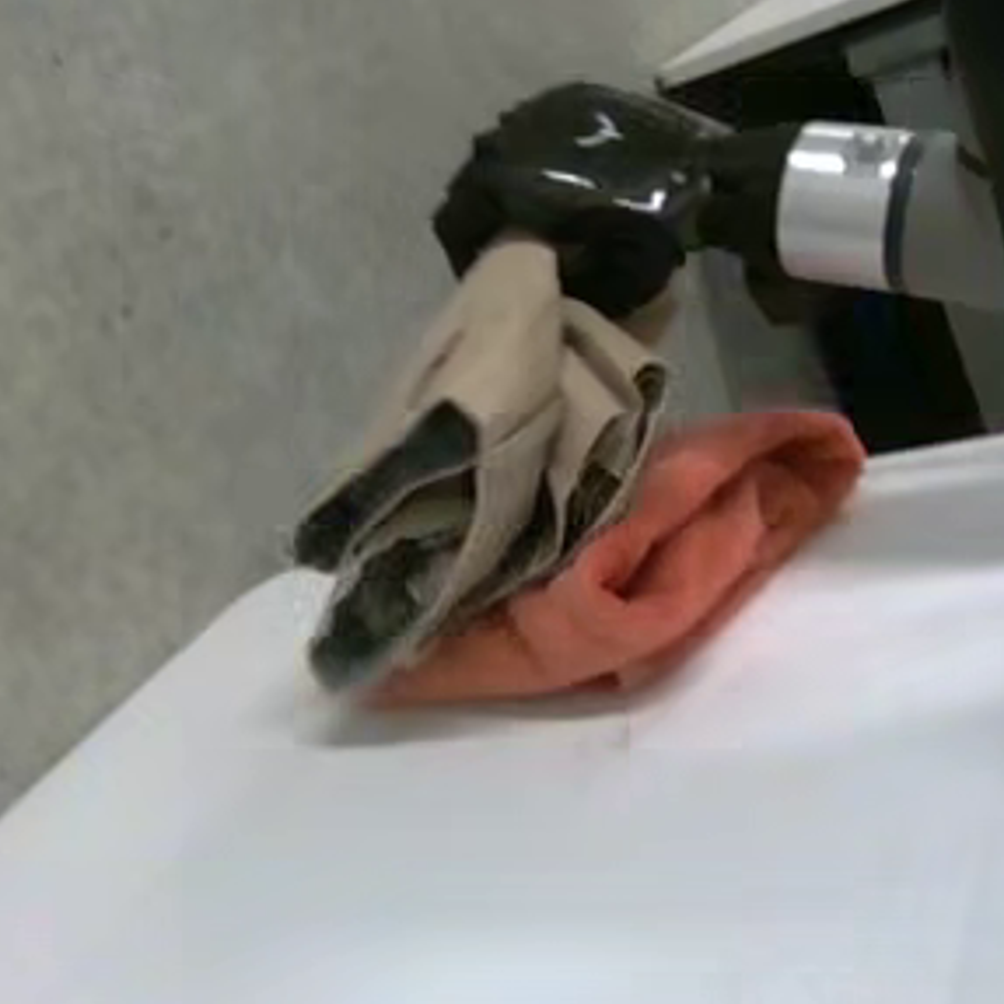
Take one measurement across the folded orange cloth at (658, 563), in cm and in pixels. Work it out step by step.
True size ~ 20.9 cm
Endpoints: (501, 700), (831, 413)
Size in the image = sqrt((831 - 501)**2 + (700 - 413)**2) = 437 px
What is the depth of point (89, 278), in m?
0.907
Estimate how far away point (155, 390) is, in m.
0.935
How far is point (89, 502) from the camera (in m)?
0.867
